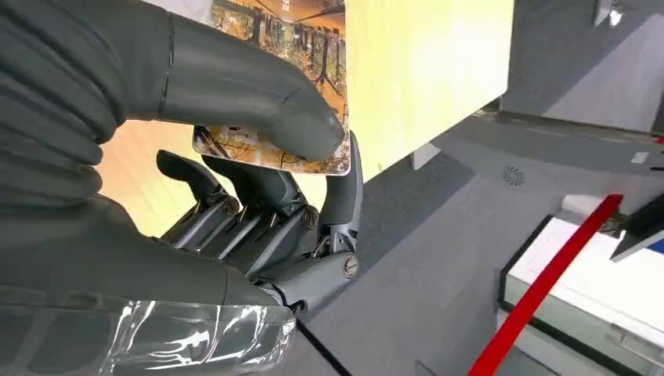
Q1. Depth to the spot at pixel (618, 212), please.
Options: 111.8 cm | 78.4 cm
A1. 111.8 cm

Q2. What distance is the spot at pixel (592, 160) from the camera at?
Options: 224.9 cm | 111.1 cm | 54.8 cm
A2. 111.1 cm

Q3. In this image, is the spot at pixel (579, 181) over 50 cm away from the camera?
Options: No | Yes
A3. Yes

Q4. Tell me how far it is between the spot at pixel (592, 160) and the spot at pixel (618, 212).
Options: 19.7 cm | 43.2 cm | 9.0 cm
A4. 19.7 cm

